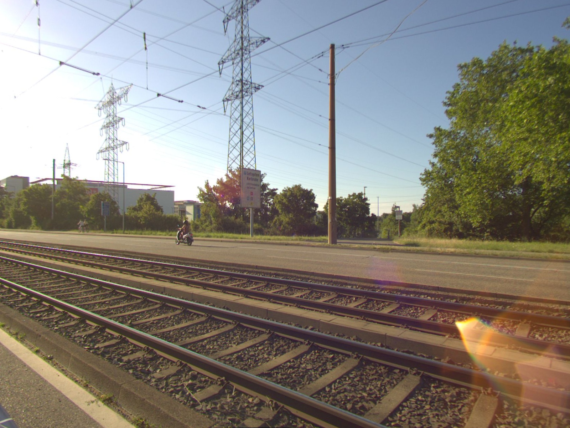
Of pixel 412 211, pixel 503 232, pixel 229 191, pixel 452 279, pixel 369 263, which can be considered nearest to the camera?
pixel 452 279

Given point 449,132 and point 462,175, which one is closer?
point 462,175

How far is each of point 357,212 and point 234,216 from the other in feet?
71.5

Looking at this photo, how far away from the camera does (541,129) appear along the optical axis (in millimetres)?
18036

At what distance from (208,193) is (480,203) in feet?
95.5

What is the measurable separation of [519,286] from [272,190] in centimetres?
3792

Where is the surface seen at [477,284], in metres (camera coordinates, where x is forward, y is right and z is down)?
(8.45, 4.36, 1.57)

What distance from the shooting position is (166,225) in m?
42.9

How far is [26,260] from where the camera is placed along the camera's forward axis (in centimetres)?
1338

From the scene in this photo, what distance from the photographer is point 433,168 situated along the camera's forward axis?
36624 millimetres

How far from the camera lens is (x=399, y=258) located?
593 inches

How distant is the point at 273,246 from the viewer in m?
21.4

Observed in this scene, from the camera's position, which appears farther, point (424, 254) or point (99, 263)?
point (424, 254)

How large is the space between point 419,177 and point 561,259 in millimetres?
22677

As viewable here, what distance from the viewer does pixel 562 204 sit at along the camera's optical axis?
2602cm

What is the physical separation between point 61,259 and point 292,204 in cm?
2398

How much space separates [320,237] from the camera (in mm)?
28750

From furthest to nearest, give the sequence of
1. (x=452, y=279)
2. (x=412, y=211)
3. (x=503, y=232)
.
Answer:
(x=412, y=211) → (x=503, y=232) → (x=452, y=279)

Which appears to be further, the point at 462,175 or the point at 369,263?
the point at 462,175

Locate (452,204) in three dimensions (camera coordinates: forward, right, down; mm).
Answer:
(34393, 15518, -817)

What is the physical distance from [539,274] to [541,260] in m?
4.94

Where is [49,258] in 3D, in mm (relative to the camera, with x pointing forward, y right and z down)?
(14292, -9926, 1833)

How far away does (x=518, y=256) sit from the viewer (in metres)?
15.4
